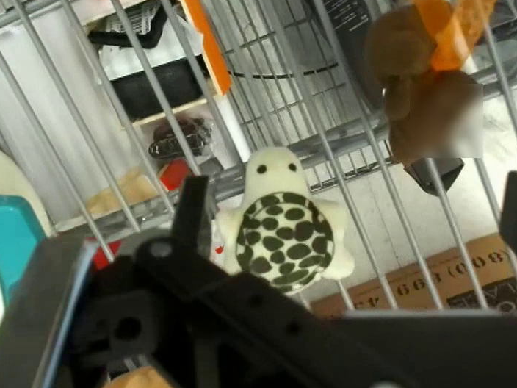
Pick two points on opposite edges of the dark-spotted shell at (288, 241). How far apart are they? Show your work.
Real size ≈ 4.7 cm
Edges: (242, 216), (329, 263)
Apparent size = √((329 - 242)² + (263 - 216)²) = 99 px
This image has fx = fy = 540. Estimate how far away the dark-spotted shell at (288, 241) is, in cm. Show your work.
Distance = focal length × real size / apparent size = 540 × 4.7 / 99 = 25.6 cm
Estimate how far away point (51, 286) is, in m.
0.097
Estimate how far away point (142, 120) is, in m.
0.646
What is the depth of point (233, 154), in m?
0.693
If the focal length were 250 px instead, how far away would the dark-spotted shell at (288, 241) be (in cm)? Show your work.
Distance = focal length × real size / apparent size = 250 × 4.7 / 99 = 11.9 cm
